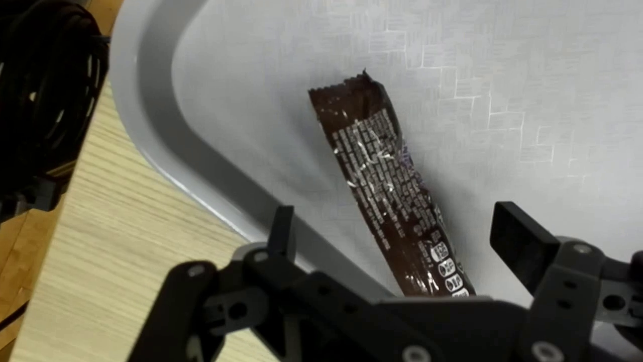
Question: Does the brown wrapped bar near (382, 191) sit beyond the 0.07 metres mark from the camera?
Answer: yes

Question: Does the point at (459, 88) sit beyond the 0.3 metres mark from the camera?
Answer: no

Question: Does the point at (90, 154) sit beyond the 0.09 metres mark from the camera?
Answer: yes

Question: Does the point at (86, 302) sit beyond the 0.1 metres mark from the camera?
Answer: yes

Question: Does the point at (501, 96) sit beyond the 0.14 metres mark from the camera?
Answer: yes

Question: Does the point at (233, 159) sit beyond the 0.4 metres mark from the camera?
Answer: no

